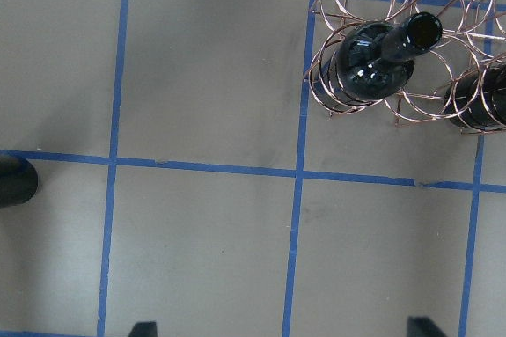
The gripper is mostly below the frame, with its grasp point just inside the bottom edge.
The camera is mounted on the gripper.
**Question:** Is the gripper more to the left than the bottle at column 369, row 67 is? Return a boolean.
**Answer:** True

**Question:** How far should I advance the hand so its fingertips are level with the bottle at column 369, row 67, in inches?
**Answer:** 8.1 in more.

